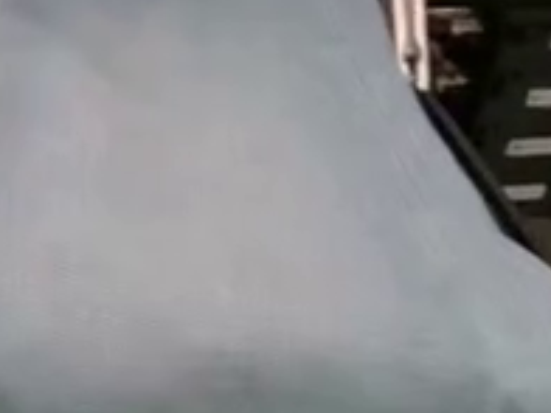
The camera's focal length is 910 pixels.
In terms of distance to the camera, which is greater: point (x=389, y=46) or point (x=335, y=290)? Point (x=389, y=46)
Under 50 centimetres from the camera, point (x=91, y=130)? Yep
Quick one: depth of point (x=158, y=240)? 33.8 centimetres
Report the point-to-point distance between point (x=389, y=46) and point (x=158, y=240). 19.3 centimetres
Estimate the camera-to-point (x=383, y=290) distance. 33.5 centimetres
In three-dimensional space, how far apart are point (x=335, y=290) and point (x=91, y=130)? 12.4 centimetres
